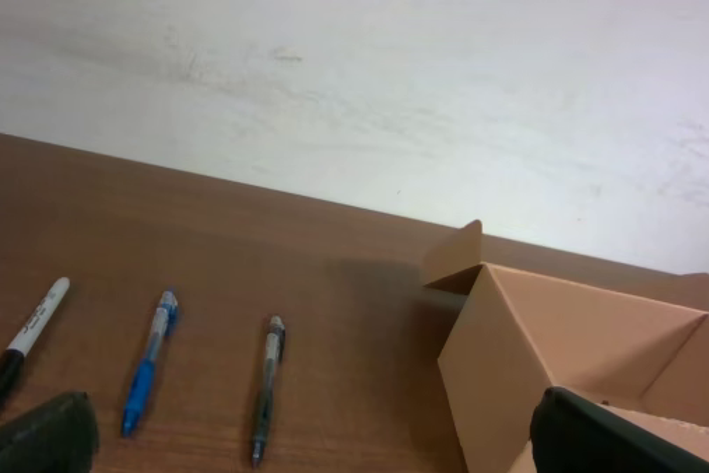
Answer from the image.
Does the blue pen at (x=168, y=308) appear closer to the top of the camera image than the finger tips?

yes

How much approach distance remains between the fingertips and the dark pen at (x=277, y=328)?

23.5 cm

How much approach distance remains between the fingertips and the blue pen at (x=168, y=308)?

23.3 cm

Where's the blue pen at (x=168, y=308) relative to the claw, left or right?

left

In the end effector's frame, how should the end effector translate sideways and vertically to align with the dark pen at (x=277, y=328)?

left: 3.5 cm; down: 14.7 cm

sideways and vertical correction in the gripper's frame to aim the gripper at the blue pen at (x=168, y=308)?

left: 12.1 cm; down: 12.7 cm

